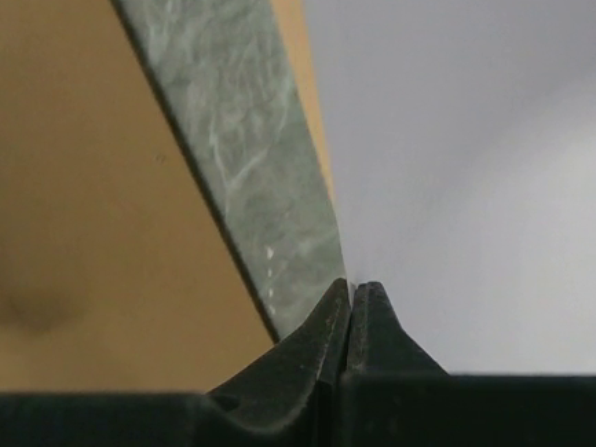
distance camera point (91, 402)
3.5 cm
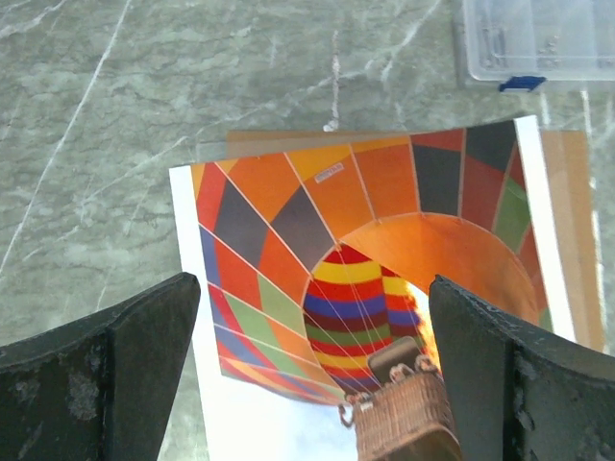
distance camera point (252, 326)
31.5 cm
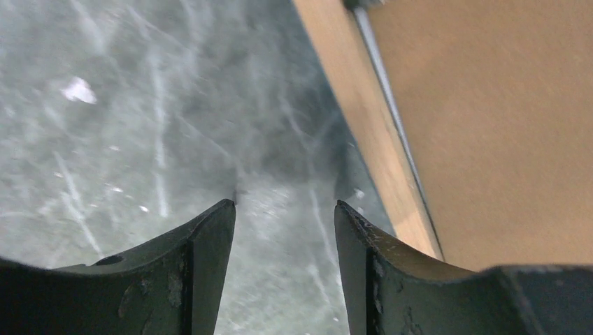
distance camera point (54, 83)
12.7 cm
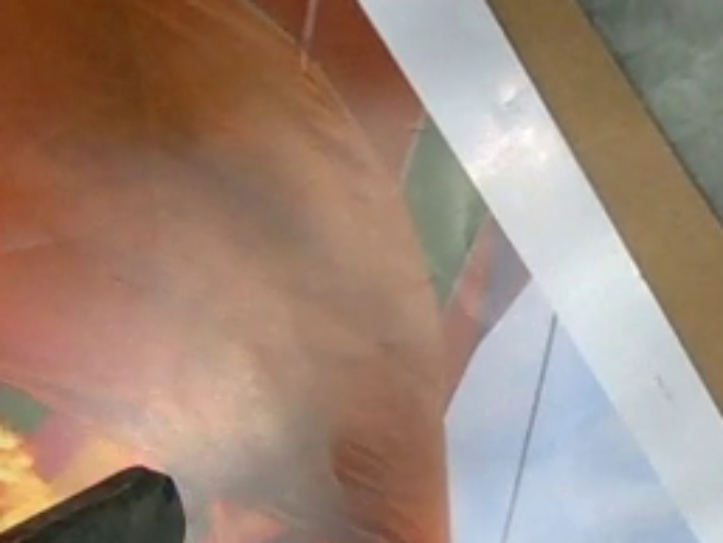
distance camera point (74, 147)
19.3 cm
